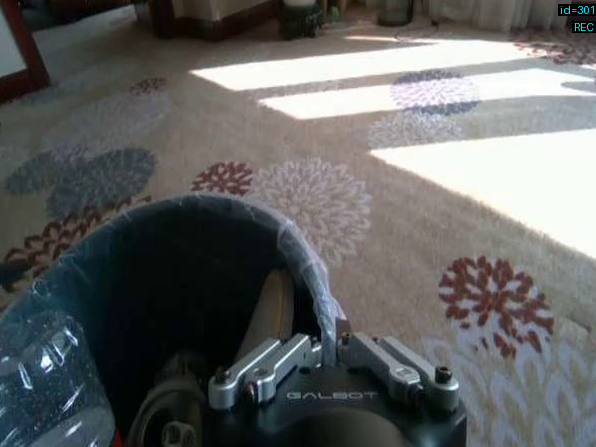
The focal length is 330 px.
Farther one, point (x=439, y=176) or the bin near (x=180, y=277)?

Point (x=439, y=176).

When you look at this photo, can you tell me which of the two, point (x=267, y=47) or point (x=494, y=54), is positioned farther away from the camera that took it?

Point (x=267, y=47).

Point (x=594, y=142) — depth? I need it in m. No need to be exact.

Roughly 1.0 m.

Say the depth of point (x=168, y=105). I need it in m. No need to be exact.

Roughly 1.6 m.

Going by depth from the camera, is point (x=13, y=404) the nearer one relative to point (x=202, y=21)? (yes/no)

Yes.

